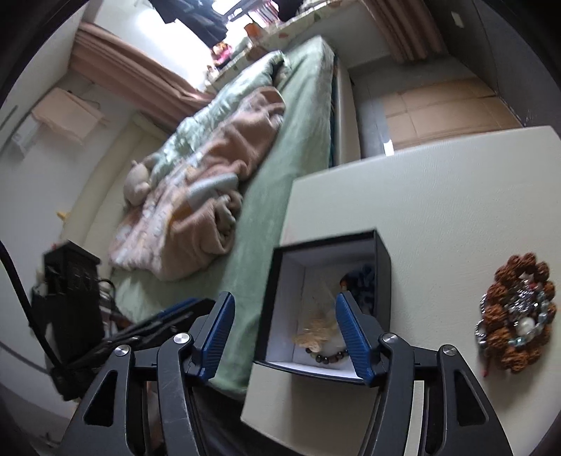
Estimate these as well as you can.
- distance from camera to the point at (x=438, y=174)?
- 18.5 cm
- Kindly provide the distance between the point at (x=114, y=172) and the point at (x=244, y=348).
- 226.0 cm
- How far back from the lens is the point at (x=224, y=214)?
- 36.2 cm
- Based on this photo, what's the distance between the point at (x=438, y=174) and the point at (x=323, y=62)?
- 87.2 cm
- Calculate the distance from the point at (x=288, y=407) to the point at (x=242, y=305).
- 15.6 cm
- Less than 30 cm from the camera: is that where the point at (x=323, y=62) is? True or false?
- false
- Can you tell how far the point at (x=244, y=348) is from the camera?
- 25.3 cm
